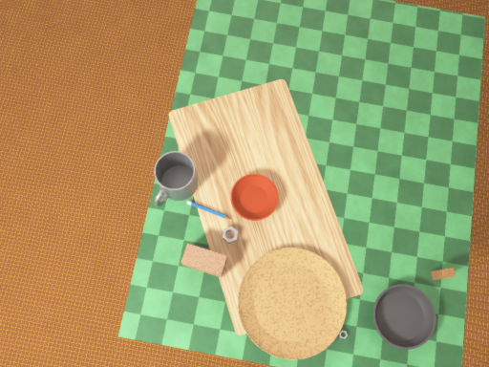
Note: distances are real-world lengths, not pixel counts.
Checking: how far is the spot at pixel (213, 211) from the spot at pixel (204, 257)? around 124mm
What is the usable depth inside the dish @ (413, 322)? around 26mm
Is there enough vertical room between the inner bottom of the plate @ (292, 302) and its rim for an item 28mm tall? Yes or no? no
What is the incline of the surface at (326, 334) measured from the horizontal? around 22 deg
